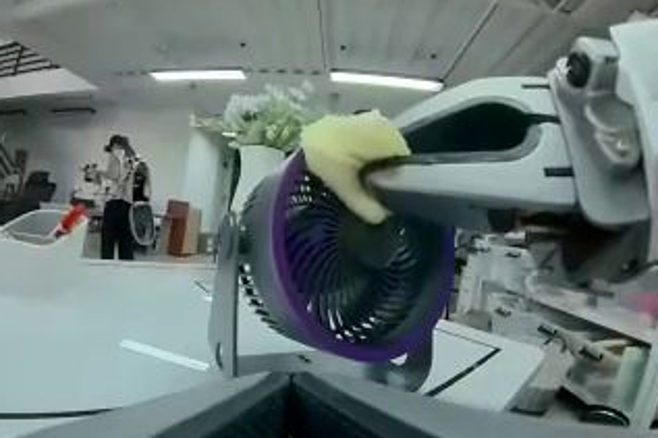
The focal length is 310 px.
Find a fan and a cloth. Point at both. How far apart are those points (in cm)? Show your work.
Fan: pixel (351, 272), depth ≈ 20.0 cm
Cloth: pixel (351, 156), depth ≈ 16.8 cm
Difference across the image ≈ 7.0 cm
Depth difference = 20.0 - 16.8 = 3.2 cm
Straight-line distance = √(difference across the image² + depth difference²) = √(7.0² + 3.2²) = 7.7 cm
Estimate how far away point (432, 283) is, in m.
0.206
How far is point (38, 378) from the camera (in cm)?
17.6
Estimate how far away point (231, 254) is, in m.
0.186
